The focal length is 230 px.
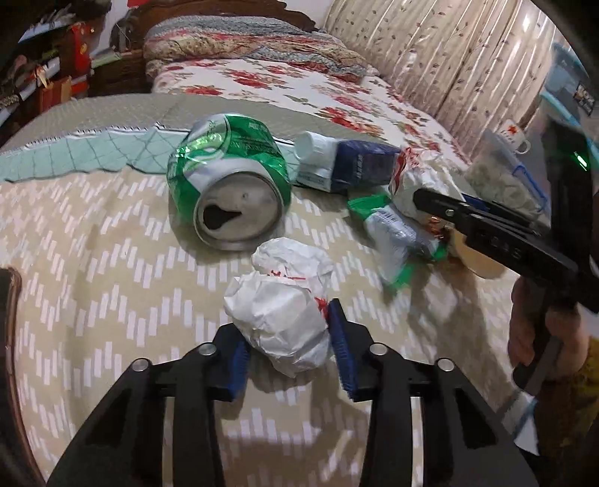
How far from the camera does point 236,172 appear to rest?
0.114m

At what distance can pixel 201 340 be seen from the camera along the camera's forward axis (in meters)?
0.116

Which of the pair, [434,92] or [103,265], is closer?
[103,265]

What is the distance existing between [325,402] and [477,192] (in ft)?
2.646

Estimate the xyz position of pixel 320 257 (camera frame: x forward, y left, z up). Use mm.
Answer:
(107, -12, -2)

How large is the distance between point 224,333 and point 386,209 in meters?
0.166

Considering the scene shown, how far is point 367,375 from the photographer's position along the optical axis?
0.220ft

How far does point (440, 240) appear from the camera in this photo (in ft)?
0.608

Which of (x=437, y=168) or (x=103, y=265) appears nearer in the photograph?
(x=103, y=265)

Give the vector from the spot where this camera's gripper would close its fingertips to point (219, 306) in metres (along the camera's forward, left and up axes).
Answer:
(0.000, 0.045, 0.002)

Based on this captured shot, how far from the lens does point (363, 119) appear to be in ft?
2.207

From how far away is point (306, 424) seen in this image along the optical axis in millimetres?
106

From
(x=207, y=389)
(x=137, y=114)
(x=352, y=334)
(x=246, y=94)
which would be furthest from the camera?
(x=246, y=94)

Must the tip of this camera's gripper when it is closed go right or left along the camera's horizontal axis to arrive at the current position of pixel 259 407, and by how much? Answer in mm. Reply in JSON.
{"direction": "left", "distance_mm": 19}

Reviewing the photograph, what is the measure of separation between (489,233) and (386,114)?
3.315 feet

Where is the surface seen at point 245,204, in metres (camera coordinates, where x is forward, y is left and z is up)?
(0.129, 0.028, 0.027)

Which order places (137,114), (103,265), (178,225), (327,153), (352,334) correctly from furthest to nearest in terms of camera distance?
(137,114)
(327,153)
(178,225)
(103,265)
(352,334)

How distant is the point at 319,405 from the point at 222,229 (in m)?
0.122

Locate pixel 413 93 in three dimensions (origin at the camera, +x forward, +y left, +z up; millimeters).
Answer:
(1160, -837, 1105)

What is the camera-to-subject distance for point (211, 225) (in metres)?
0.130

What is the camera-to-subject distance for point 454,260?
9.68 inches

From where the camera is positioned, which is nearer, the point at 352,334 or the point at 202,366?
the point at 202,366

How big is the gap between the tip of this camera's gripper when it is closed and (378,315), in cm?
7.4

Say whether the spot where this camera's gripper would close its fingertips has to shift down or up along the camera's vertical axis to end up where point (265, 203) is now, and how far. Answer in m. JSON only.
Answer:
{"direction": "up", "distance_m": 0.063}

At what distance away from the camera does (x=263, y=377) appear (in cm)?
11.6

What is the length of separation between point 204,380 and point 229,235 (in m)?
0.095

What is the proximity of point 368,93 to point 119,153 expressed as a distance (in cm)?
136.3
